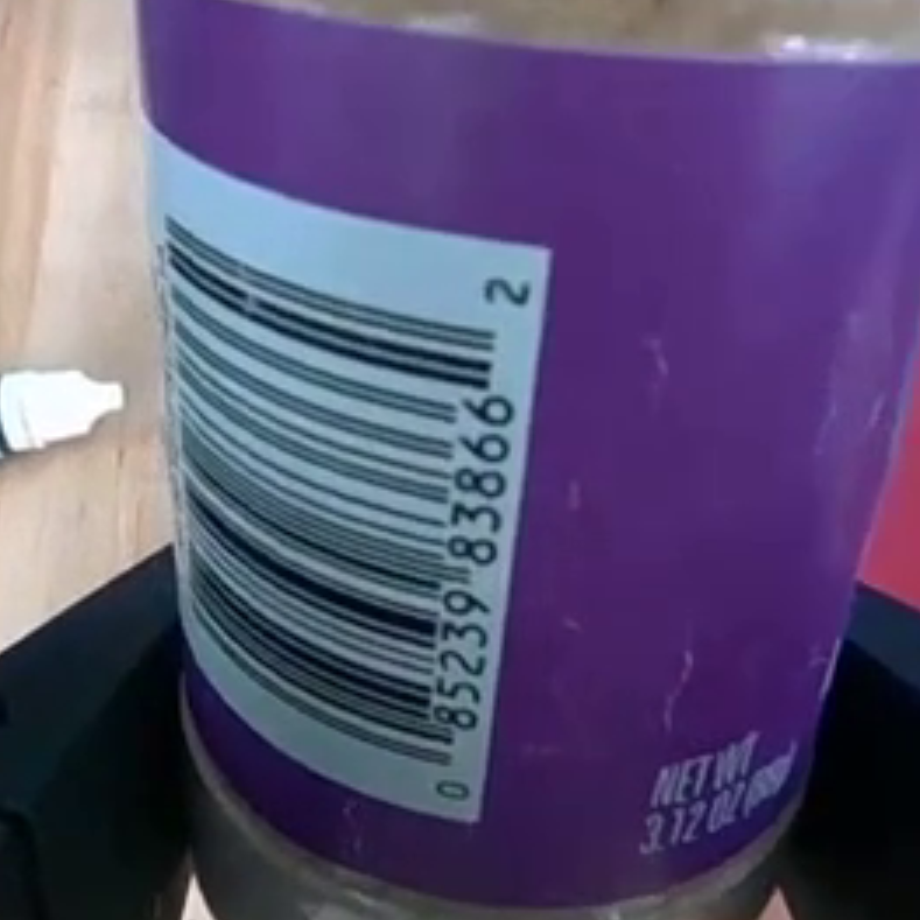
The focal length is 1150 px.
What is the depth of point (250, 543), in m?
0.062
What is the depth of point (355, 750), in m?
0.064
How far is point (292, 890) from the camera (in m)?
0.073
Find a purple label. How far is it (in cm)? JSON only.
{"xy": [547, 264], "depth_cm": 4.8}
